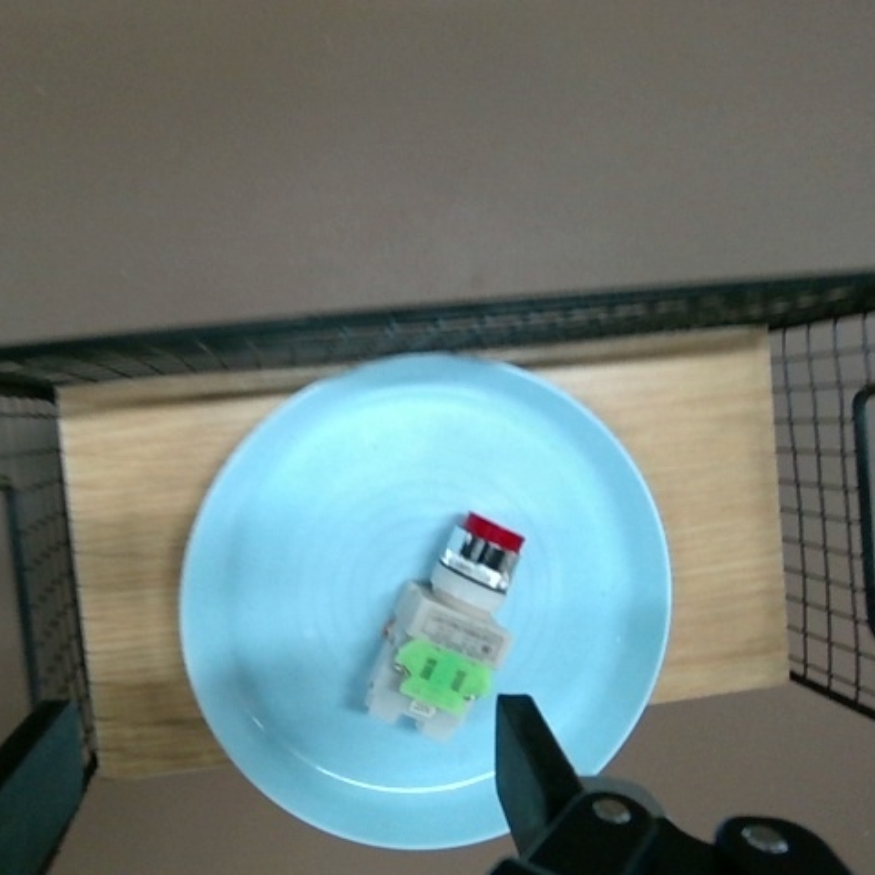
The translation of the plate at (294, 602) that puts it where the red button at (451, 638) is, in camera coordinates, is 6 centimeters right, 1 centimeter down and 2 centimeters back.
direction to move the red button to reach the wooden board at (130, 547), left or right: left
